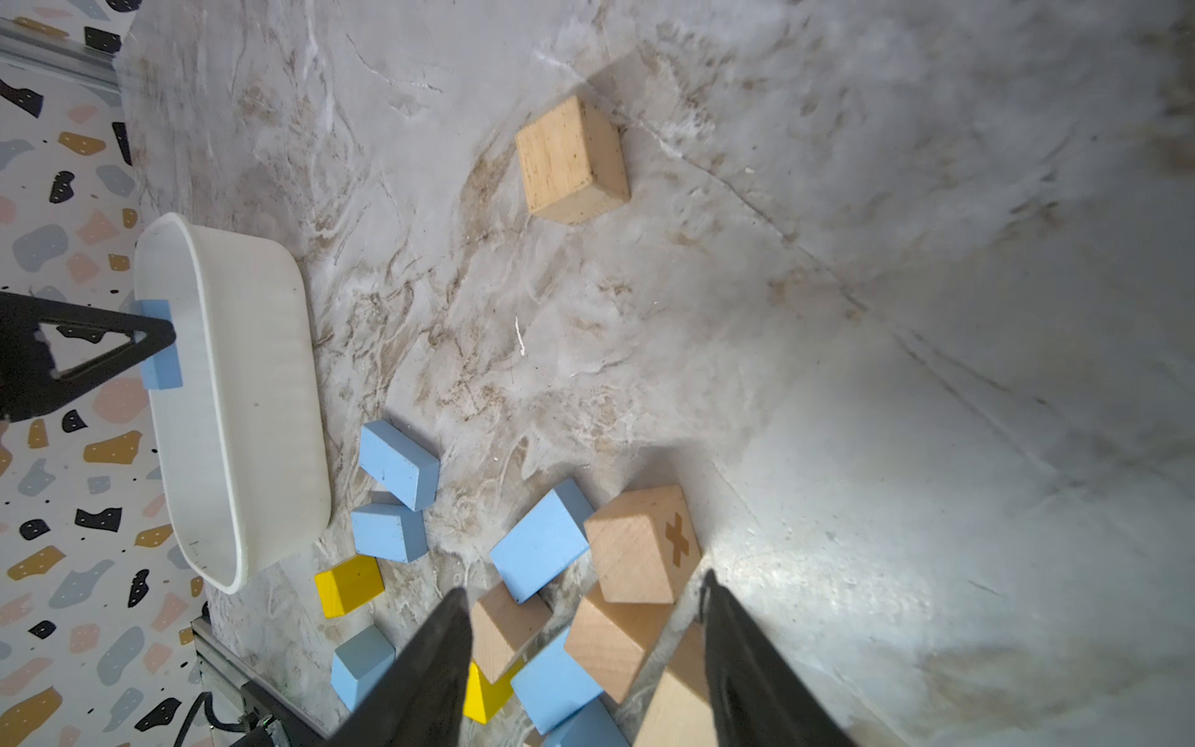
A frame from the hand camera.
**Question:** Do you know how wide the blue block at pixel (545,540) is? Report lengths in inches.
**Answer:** Somewhere near 1.1 in.

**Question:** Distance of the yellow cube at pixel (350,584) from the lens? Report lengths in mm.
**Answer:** Approximately 289 mm.

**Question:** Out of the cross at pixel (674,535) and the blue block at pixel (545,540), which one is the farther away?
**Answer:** I'd go with the blue block.

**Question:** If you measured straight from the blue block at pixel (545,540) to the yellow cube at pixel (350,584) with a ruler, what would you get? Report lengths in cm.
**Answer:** 18.5 cm

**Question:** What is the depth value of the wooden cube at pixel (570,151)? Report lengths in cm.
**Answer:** That's 14.7 cm.

